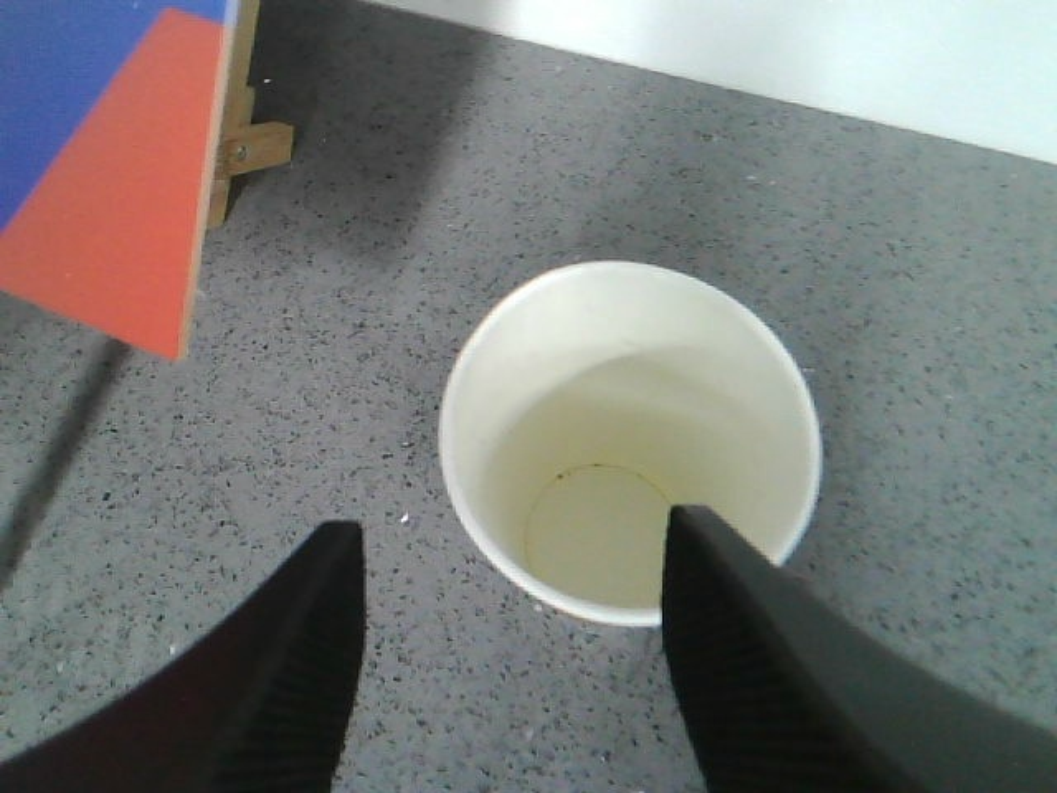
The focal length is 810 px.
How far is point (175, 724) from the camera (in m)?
0.068
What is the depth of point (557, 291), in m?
0.229
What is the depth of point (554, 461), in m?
0.306
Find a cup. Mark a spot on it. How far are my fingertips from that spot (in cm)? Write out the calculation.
Where the fingertips would meet: at (509, 562), depth ≈ 12.0 cm
Cup: at (618, 392), depth ≈ 26.8 cm
Ahead = object depth − fingertip depth = 26.8 − 12.0 = 14.8 cm
Right of the fingertips ≈ 3.6 cm
Down from the fingertips ≈ -1.9 cm
Distance = √(ahead² + right² + down²) = √(14.8² + 3.6² + (-1.9)²) = 15.3 cm
